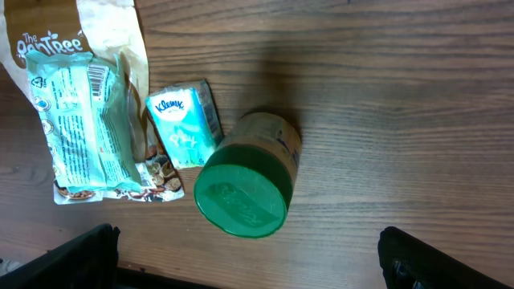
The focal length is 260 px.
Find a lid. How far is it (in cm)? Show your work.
Location: (243, 185)
Edge pixels: (203, 170), (286, 211)
Apparent size = sqrt((286 - 203)^2 + (211 - 170)^2) = 93 px
Real size ≈ 6.0 cm
Distance = focal length * real size / apparent size = 260 * 6.0 / 93 = 16.8 cm
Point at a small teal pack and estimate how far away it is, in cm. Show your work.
Location: (181, 105)
Edge pixels: (159, 135), (216, 115)
Apparent size = sqrt((216 - 159)^2 + (135 - 115)^2) = 60 px
Real size ≈ 5.5 cm
Distance = focal length * real size / apparent size = 260 * 5.5 / 60 = 23.8 cm
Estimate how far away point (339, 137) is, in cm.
22.2
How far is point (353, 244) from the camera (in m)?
0.278
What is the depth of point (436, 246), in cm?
25.1
